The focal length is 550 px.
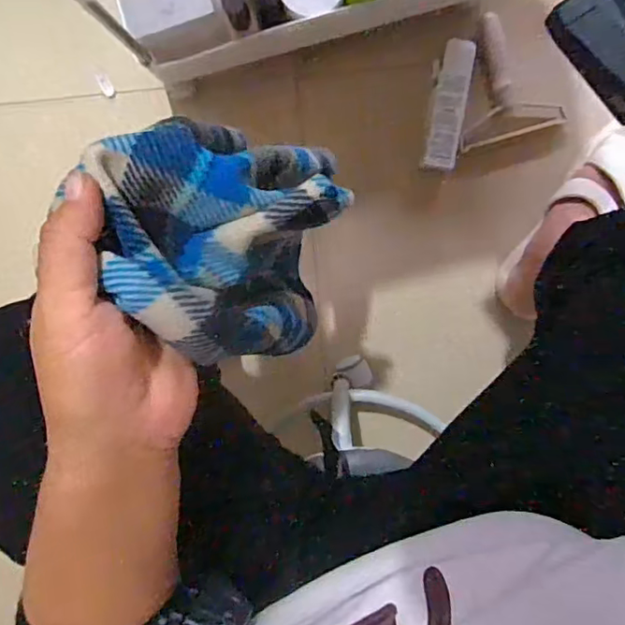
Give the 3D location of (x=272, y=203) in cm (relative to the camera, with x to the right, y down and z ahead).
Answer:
(-2.0, -5.4, 27.6)

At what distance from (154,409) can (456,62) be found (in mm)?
602

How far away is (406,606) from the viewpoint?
0.268 metres

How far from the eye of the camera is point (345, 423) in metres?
0.639

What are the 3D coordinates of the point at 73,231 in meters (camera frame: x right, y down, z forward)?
(-0.096, -0.032, 0.223)

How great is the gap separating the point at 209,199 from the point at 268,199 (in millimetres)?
29

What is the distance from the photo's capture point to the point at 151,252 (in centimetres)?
24.6

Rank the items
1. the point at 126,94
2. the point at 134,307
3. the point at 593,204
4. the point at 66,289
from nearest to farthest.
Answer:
the point at 66,289 → the point at 134,307 → the point at 593,204 → the point at 126,94

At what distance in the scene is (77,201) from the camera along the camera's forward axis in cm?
22.5

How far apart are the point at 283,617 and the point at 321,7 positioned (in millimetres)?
598

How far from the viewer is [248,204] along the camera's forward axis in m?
0.272

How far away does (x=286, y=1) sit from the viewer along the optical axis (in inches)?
24.16

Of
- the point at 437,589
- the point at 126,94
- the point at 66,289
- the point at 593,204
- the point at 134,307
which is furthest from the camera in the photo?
the point at 126,94

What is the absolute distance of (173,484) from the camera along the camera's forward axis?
27.7cm

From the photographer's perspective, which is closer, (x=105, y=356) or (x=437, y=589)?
(x=105, y=356)

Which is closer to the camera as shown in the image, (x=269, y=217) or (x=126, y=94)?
(x=269, y=217)

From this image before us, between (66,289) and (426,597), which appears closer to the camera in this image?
(66,289)

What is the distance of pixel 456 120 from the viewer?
2.236 feet

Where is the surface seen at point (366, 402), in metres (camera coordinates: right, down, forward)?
(0.066, 0.111, 0.682)

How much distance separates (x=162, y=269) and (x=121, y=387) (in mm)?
54

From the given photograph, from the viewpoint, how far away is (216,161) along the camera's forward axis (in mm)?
253

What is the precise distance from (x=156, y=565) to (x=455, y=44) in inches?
25.59

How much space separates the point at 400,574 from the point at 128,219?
8.76 inches
